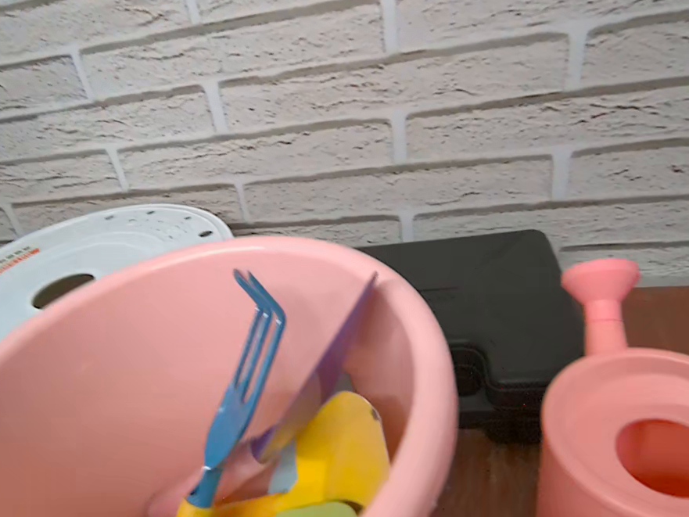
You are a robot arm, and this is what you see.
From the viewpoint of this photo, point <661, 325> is 438 millimeters away.
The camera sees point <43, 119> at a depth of 580 millimeters.
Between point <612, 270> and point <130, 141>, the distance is 476 millimeters.
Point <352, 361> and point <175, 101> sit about 362 millimeters from each other.
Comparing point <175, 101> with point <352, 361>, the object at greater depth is point <175, 101>.
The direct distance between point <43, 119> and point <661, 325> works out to 632 millimeters.
